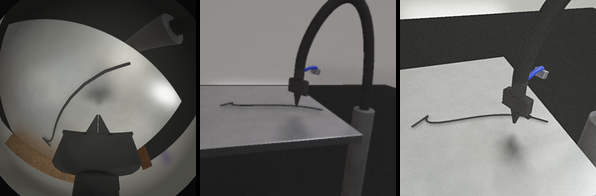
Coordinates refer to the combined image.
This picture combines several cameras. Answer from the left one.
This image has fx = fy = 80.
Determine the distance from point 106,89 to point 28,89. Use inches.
~8.5 in
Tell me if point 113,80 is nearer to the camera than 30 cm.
yep
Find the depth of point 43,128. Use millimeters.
~222 mm
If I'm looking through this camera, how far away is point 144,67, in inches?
~5.3 in
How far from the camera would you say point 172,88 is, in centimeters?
~14.8 cm
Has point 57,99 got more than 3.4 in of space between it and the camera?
yep
